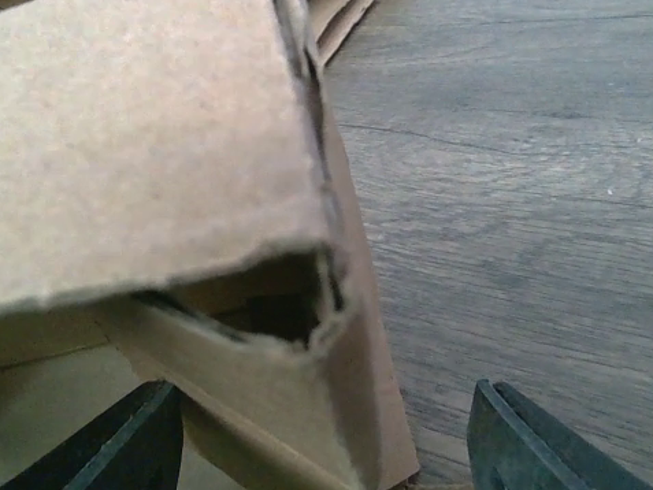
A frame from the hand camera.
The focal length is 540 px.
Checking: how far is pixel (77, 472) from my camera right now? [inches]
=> The camera sees pixel (77, 472) at a depth of 2.6 inches.
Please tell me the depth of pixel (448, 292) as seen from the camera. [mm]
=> In camera coordinates, pixel (448, 292) has a depth of 160 millimeters.
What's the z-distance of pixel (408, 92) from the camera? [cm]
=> The z-distance from the camera to pixel (408, 92) is 23.8 centimeters.
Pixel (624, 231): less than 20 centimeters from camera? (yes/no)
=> yes
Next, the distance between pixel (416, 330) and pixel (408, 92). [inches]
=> In the real scene, pixel (416, 330) and pixel (408, 92) are separated by 5.0 inches, point to point.
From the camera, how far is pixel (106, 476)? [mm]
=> The camera sees pixel (106, 476) at a depth of 71 millimeters.
